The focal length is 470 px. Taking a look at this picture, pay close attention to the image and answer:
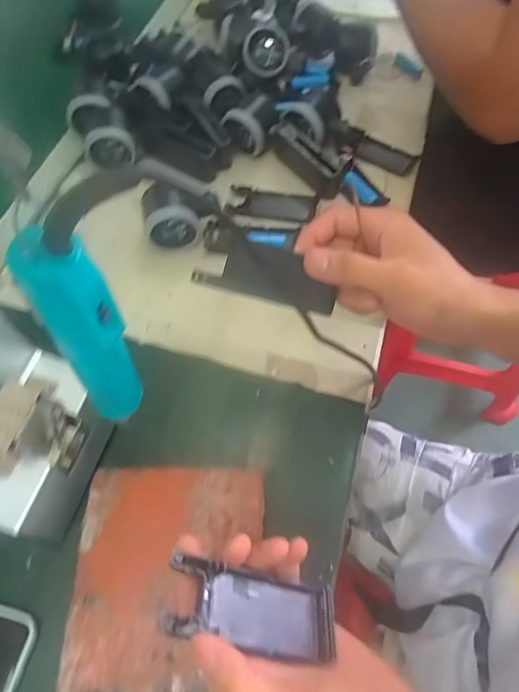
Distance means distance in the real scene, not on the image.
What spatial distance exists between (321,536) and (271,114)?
464 millimetres

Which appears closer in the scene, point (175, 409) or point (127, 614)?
point (127, 614)

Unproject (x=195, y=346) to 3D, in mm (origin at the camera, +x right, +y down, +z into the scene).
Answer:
(-62, -1, 453)

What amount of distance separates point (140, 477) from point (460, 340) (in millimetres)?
263

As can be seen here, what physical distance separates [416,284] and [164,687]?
0.301 m

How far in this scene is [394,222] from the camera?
1.044 ft

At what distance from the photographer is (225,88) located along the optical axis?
564 mm

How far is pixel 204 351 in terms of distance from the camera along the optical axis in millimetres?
450

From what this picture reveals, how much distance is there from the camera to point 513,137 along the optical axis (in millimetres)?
456

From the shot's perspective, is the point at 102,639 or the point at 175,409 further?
the point at 175,409

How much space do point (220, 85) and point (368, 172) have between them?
21.2 cm

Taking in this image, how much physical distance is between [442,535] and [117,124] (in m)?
0.579

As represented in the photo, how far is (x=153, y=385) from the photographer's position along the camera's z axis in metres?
0.450

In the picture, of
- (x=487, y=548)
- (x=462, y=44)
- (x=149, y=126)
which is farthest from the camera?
(x=149, y=126)

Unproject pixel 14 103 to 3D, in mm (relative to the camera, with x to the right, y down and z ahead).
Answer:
(-917, -908, 1717)

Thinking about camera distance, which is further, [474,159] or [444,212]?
[444,212]

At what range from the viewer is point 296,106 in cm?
52.6

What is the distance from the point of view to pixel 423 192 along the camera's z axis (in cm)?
64.7

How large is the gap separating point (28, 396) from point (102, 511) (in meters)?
0.100

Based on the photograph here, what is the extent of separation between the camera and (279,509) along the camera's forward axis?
0.398 meters

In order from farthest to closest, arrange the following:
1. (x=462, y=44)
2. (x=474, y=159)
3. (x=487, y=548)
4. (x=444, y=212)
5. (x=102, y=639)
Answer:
(x=444, y=212) > (x=474, y=159) > (x=487, y=548) > (x=462, y=44) > (x=102, y=639)

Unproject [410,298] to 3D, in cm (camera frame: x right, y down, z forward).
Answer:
(10.2, -3.2, 31.0)

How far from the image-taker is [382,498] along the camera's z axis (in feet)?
1.797
